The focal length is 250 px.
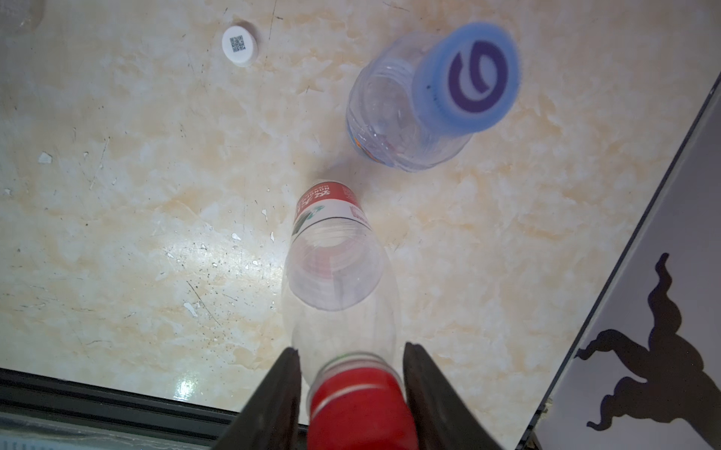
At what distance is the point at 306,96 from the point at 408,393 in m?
0.250

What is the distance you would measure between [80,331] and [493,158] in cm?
52.3

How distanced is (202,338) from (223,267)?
0.315 ft

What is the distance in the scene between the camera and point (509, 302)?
0.328m

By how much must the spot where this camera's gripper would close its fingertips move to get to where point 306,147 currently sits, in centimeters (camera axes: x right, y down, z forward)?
(-4.8, -11.9, 17.4)

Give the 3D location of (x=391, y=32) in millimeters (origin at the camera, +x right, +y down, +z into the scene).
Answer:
(39, -169, 249)

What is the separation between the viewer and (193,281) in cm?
29.7

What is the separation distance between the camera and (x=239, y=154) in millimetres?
267

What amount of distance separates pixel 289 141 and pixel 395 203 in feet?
0.435

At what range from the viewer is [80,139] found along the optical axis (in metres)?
0.255

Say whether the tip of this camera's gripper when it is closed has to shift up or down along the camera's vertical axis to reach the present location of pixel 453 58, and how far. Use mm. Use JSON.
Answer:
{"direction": "up", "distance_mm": 98}

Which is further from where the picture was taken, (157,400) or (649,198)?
(157,400)

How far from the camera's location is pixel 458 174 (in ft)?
0.935

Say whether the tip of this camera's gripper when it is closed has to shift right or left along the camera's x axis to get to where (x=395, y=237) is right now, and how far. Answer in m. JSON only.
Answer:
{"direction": "right", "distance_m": 0.052}

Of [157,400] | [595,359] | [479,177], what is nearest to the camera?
[479,177]

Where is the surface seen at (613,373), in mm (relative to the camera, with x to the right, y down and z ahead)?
(380, 213, 366)

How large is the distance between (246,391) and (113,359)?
0.167 m

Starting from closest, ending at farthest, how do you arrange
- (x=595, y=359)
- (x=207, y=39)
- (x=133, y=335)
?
1. (x=207, y=39)
2. (x=133, y=335)
3. (x=595, y=359)

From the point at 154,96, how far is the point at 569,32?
424 mm

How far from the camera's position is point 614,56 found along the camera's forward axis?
0.266 m

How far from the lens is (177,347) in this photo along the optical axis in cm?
31.6

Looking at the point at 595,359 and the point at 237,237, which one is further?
the point at 595,359

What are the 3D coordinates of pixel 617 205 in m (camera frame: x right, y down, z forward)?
(0.321, -0.012, 0.304)

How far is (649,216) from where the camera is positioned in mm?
356

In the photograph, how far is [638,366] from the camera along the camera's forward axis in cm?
34.4

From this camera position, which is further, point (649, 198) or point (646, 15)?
point (649, 198)

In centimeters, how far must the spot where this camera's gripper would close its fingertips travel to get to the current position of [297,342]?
2.8
